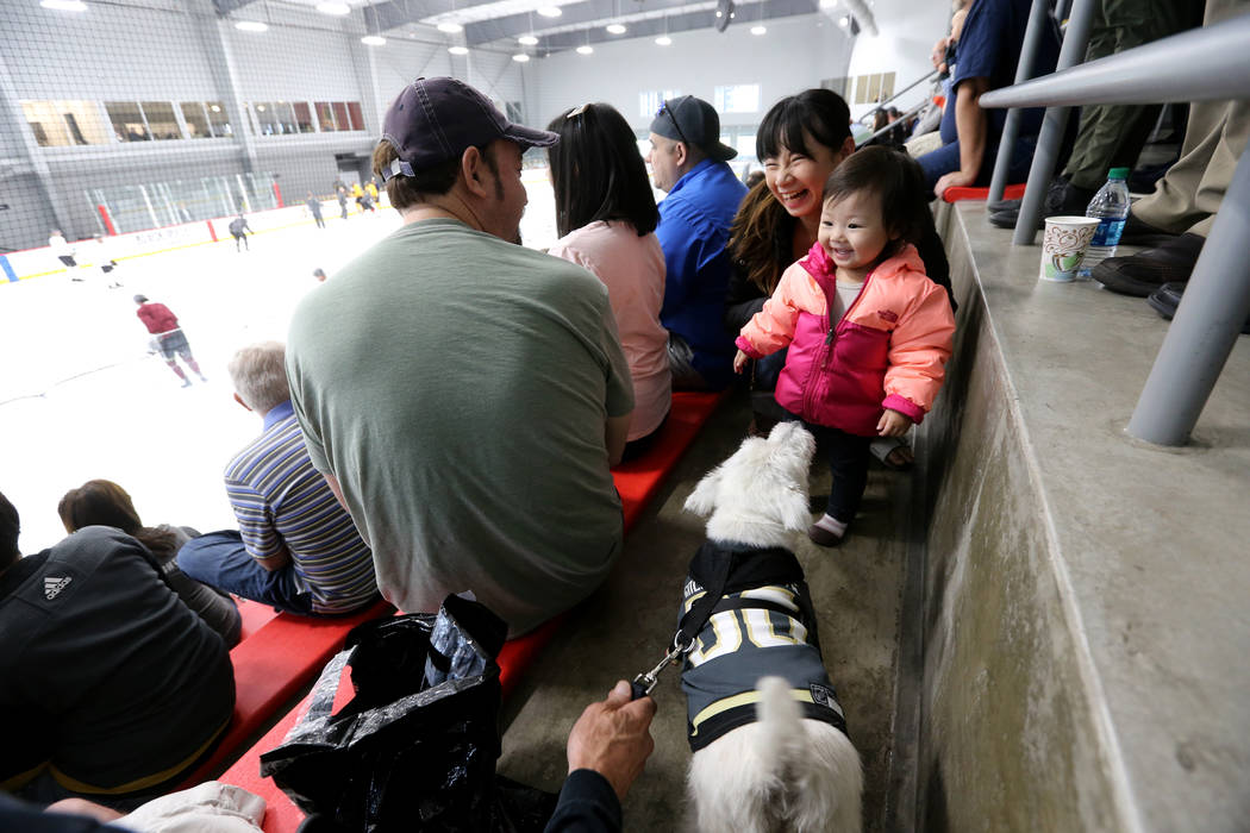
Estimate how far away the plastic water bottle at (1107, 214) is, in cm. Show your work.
Opposite edges: (1121, 167), (1088, 276)
Actual span ≈ 27.7 cm
Span in the image = √((1121 - 1088)² + (276 - 167)²) = 114 px
Focal length ≈ 550 px
Depth = focal length · actual span / span in the image = 550 · 27.7 / 114 = 133.6 cm
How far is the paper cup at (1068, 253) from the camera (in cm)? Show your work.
Opposite edges: (1068, 216), (1068, 281)
Actual span ≈ 13.5 cm
Span in the image = 281 - 216 = 65 px
Depth = focal length · actual span / span in the image = 550 · 13.5 / 65 = 114.2 cm
